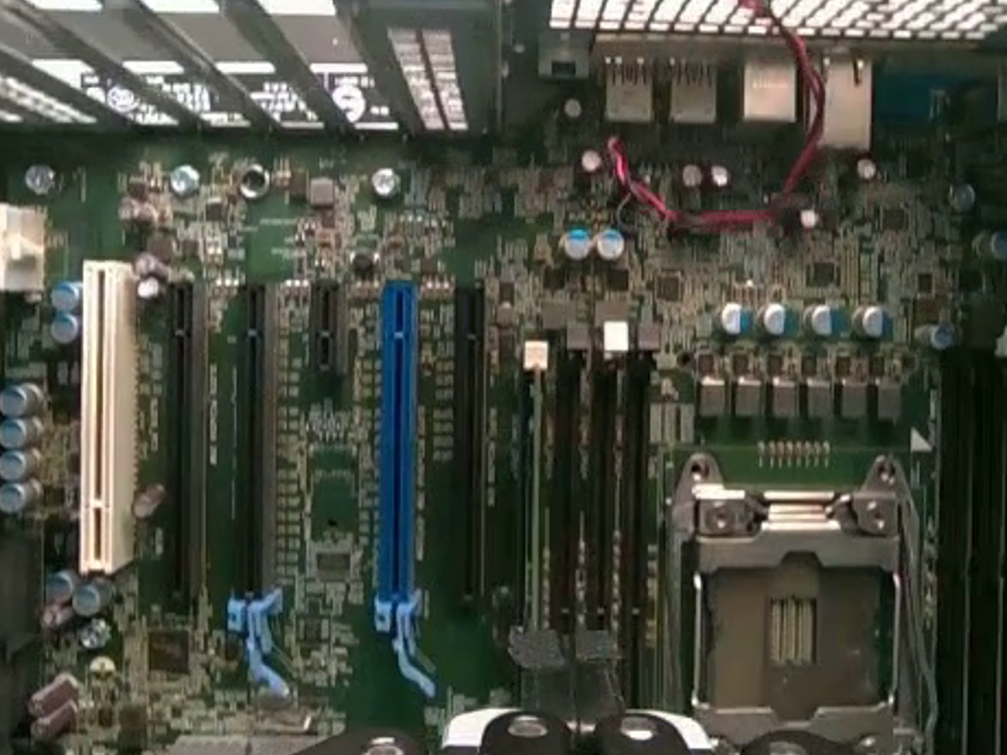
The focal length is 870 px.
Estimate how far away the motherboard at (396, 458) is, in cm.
25.3
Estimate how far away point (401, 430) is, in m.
0.243
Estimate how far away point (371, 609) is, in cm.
25.3
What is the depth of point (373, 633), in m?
0.253
